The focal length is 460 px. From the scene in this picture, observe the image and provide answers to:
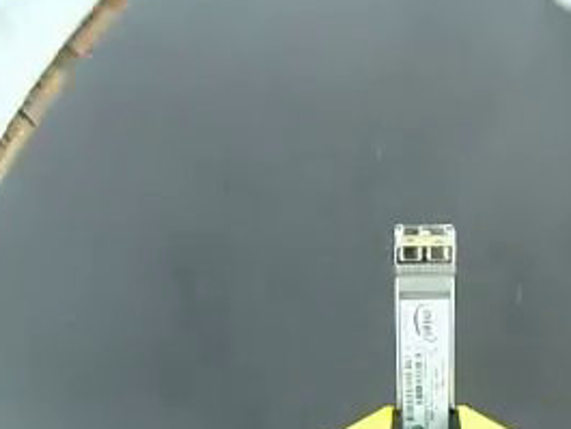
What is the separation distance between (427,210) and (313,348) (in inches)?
2.79

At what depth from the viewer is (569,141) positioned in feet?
0.553

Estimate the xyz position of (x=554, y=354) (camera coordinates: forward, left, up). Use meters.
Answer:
(0.145, -0.100, -0.054)

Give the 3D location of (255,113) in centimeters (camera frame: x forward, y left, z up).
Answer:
(20.7, 1.5, 4.6)

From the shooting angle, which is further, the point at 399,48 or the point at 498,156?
the point at 399,48

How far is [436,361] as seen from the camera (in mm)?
101

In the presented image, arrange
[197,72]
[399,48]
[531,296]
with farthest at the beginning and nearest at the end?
1. [197,72]
2. [399,48]
3. [531,296]

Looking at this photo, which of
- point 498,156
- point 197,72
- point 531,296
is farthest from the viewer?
point 197,72

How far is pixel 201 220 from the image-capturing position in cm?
19.6

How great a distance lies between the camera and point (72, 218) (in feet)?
0.705

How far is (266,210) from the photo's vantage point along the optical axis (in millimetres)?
191

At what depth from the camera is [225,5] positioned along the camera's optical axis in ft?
0.772

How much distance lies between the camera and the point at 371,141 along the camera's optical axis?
0.621 ft

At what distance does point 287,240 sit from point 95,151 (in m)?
0.118

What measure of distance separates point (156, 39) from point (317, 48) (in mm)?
96

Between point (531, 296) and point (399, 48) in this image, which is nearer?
point (531, 296)

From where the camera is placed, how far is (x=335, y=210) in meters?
0.184

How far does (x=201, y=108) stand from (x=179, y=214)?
0.172ft

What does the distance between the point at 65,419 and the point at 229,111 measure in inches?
6.49

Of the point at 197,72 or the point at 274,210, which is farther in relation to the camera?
the point at 197,72

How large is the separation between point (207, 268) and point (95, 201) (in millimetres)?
74

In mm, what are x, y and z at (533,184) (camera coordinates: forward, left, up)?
(167, -101, 14)

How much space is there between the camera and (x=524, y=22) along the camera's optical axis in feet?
0.632
